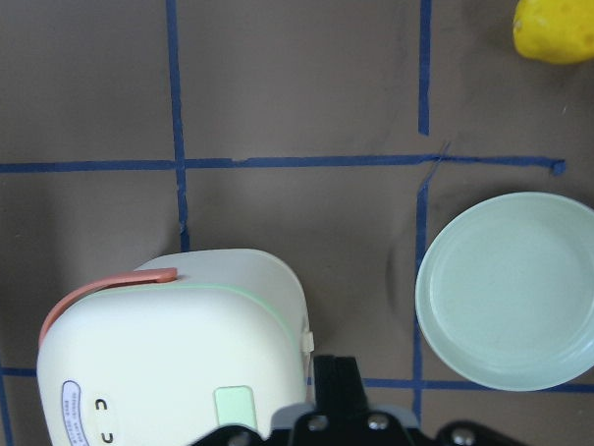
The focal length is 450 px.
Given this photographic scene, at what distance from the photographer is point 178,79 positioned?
0.43 metres

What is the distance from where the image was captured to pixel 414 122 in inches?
16.38

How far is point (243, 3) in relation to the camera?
0.41 meters

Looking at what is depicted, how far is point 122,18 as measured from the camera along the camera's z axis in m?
0.42

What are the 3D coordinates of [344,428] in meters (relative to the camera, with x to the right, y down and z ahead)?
(0.012, 0.051, 0.113)

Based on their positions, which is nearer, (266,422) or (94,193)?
(266,422)

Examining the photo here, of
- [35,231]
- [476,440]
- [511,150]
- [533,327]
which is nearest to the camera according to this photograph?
[476,440]

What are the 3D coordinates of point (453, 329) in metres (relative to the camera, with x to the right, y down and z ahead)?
(0.153, 0.104, 0.444)

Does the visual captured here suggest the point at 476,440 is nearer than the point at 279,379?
Yes

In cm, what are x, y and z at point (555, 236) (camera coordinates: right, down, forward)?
(24.0, 1.2, 41.7)

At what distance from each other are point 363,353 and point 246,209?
0.630 feet

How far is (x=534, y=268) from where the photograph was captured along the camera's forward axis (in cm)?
42.7

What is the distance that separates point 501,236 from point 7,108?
496 millimetres

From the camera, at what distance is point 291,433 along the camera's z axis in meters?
0.11

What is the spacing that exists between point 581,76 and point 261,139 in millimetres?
293

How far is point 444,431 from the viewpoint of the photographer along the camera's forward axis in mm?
108

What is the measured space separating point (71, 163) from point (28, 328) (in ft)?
0.65

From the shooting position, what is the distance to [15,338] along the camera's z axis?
0.52m

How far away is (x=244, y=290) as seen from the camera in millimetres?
312

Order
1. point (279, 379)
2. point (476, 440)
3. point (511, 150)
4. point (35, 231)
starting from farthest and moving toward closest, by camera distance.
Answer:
point (35, 231) > point (511, 150) > point (279, 379) > point (476, 440)

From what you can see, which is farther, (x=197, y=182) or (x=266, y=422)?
(x=197, y=182)

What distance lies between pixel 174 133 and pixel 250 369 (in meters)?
0.25

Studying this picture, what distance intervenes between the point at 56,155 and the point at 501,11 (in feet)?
1.45
